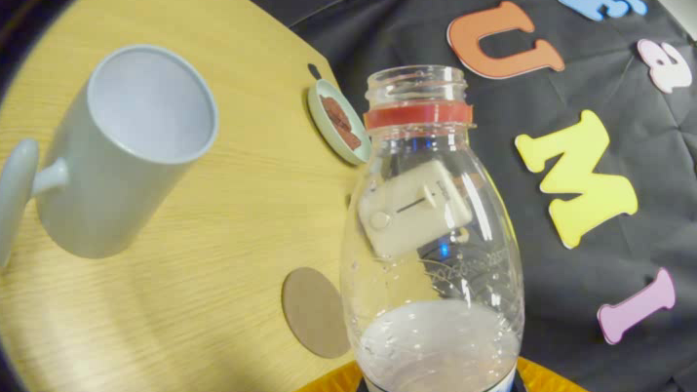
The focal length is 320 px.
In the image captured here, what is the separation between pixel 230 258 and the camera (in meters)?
0.264

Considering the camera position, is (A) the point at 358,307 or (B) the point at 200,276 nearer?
(A) the point at 358,307

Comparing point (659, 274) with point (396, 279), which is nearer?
point (396, 279)

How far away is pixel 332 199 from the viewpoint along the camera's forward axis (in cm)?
50.2

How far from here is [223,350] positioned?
0.198 m

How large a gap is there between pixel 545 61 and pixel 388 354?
3.239 feet

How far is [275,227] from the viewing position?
345 mm

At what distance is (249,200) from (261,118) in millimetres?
184

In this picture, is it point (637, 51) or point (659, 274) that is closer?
point (659, 274)

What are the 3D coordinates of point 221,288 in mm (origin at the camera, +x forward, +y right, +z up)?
(237, -107, -78)

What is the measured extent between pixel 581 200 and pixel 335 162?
24.50 inches

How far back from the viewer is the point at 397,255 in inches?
3.28

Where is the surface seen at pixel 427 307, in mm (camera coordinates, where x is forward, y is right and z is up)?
(80, 21, -35)

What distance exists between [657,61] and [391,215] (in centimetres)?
126.3

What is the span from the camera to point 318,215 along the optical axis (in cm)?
43.7

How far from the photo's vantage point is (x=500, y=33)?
0.777 m

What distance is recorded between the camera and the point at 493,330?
7.8 cm

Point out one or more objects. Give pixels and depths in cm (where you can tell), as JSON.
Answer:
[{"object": "wooden desk", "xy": [178, 305], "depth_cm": 19.4}, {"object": "pale blue mug", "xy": [120, 149]}, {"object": "clear plastic bottle", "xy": [432, 266]}, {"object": "small round dish", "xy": [339, 122]}, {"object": "round brown coaster", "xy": [313, 311], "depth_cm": 30.8}]
